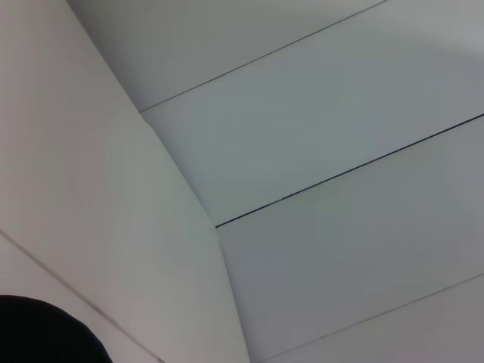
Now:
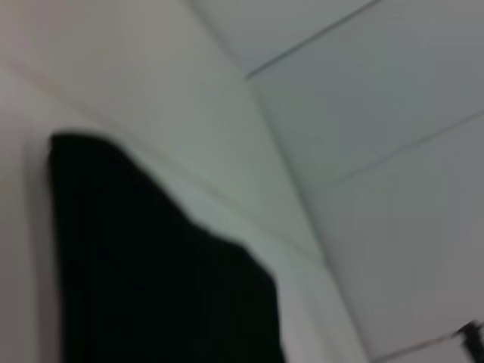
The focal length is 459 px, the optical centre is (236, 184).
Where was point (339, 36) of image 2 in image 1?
[293, 210]
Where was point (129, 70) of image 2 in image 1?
[86, 237]
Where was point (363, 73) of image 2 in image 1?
[314, 247]
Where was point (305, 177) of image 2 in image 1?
[252, 347]
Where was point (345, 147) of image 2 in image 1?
[294, 318]
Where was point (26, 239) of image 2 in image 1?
out of view
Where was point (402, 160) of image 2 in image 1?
[350, 340]
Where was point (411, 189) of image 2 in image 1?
out of view
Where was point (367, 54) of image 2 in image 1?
[318, 229]
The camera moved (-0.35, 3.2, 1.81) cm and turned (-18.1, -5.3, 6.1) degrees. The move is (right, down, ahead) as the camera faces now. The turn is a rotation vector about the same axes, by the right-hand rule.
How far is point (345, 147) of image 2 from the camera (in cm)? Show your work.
In image 1: (294, 318)
Lens distortion: small
With the camera's turn undone = (294, 318) rotated by (18.1, 5.3, -6.1) degrees = (341, 162)
Shift in y = 162 - 147 = 15 px
Pixels from centre = 162 - 184 = -22 px
Depth = (focal length * move down - pixels from centre * move ahead) / shift = (459 * 3.2 - (-22) * 1.81) / 15 = (1468.8 - (-39.82)) / 15 = 1508.62 / 15 = 100.6 cm
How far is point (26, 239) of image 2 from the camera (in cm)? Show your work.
In image 1: out of view, so can't triangulate
Depth by eye ~ 25.5 cm
